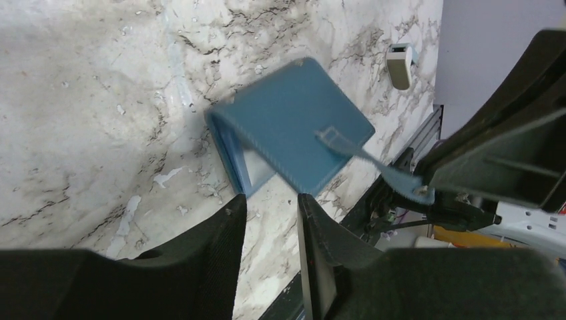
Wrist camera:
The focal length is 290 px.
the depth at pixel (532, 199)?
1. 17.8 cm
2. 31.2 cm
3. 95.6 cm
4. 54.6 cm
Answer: 1
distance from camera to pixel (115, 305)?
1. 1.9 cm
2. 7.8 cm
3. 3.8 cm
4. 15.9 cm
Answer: 3
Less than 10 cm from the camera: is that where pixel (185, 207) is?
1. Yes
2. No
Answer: 2
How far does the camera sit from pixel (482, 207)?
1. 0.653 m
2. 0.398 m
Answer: 2
